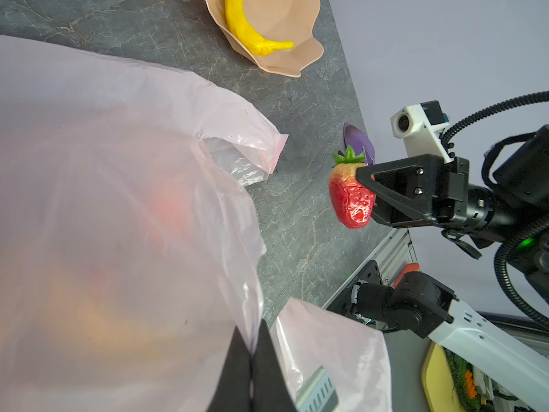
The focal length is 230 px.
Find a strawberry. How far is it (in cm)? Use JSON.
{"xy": [352, 199], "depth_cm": 25.1}
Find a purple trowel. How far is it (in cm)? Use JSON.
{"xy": [350, 133], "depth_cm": 53.4}
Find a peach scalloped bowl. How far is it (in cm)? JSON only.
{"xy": [281, 19], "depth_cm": 40.3}
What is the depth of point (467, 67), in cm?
46.8
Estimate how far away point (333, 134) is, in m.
0.51
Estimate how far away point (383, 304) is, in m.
0.39
